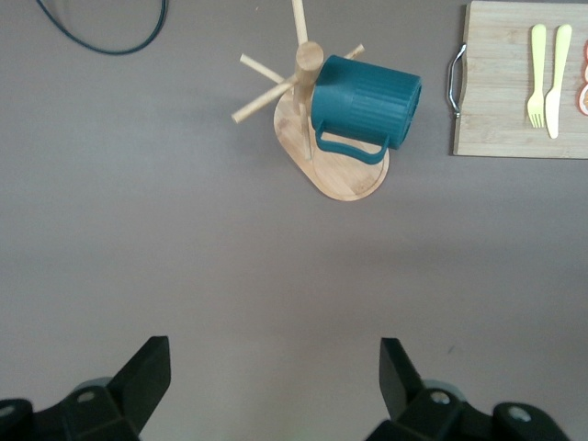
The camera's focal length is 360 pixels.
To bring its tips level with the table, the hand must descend 46.3 cm.
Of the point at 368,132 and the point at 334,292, the point at 368,132 is higher.
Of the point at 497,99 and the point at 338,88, the point at 497,99 is lower.
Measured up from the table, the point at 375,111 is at 26.5 cm.
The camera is 61.6 cm above the table.
